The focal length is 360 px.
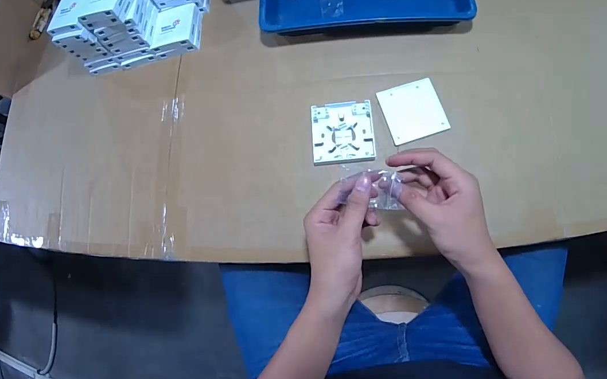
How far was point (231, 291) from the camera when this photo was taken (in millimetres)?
553

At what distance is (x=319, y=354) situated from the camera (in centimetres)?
36.9

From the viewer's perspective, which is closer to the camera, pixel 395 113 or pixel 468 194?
pixel 468 194

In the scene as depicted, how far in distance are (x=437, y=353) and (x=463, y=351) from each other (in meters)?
0.038

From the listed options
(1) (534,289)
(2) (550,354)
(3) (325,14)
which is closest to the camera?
(2) (550,354)

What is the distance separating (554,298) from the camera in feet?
1.442

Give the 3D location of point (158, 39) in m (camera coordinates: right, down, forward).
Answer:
(-0.267, -0.267, 0.562)

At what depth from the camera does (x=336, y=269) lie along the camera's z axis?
1.173ft

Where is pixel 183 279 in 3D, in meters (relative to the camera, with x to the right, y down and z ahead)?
(-0.447, 0.336, 1.232)

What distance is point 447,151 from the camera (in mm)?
471

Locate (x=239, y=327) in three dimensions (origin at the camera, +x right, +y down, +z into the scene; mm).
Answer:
(-105, 223, 537)

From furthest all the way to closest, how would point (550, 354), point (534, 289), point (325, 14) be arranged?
1. point (325, 14)
2. point (534, 289)
3. point (550, 354)

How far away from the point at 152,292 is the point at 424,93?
1.232 m

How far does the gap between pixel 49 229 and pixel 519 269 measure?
2.784 ft

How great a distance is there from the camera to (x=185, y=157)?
551 millimetres

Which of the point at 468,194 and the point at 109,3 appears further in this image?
the point at 109,3

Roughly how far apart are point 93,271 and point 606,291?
2.160 m

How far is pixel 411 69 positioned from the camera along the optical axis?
0.505 m

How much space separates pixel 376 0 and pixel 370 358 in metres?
0.558

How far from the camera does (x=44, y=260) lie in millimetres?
1401

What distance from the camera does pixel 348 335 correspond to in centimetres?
48.0

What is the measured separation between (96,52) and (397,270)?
1.093 m
